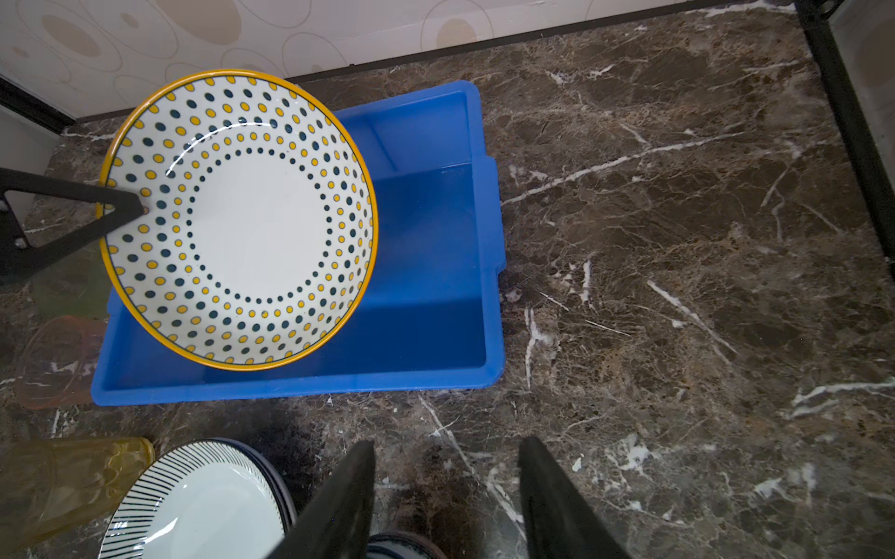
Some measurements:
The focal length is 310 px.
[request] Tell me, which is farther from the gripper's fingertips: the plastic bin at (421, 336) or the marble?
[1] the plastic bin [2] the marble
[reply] [2] the marble
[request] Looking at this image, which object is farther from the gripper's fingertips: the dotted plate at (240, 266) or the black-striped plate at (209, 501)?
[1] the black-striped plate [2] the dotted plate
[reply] [1] the black-striped plate
